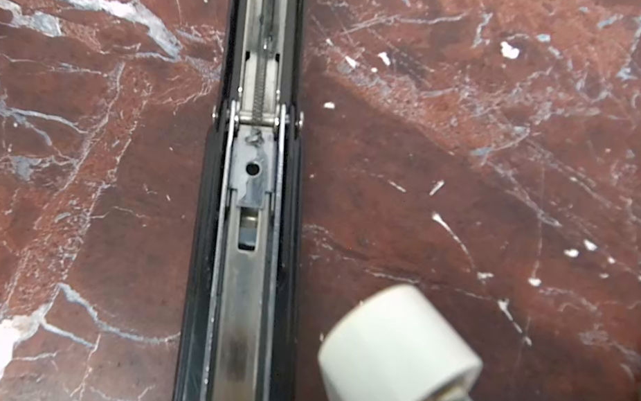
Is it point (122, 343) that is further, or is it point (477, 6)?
point (477, 6)

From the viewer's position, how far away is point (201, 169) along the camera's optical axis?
0.500 feet

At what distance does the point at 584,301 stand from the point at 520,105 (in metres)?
0.060

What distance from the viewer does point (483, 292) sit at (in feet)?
0.517

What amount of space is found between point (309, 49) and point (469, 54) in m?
0.055

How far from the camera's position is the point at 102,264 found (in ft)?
0.461

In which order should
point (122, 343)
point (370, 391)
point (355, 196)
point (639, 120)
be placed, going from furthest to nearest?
point (639, 120)
point (355, 196)
point (122, 343)
point (370, 391)

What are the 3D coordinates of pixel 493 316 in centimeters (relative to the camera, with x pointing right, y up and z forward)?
(4.9, -3.2, 15.6)

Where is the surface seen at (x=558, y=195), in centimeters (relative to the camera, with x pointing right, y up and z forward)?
(7.2, 0.2, 16.9)

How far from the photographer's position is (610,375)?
158mm

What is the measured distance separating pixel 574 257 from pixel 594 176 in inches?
1.03

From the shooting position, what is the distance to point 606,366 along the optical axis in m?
0.158

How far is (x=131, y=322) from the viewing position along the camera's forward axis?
0.453 ft

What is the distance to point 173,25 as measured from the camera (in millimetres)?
163

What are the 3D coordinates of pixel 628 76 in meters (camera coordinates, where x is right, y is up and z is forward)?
(0.099, 0.039, 0.182)

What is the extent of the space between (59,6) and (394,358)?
163 millimetres

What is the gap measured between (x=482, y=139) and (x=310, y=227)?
6.4cm

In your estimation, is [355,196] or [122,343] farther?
[355,196]

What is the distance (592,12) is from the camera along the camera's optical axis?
0.187 m

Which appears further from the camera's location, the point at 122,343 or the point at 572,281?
the point at 572,281

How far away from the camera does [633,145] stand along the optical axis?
6.95 inches

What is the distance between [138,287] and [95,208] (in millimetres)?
29

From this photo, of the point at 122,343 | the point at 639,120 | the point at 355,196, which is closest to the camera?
the point at 122,343
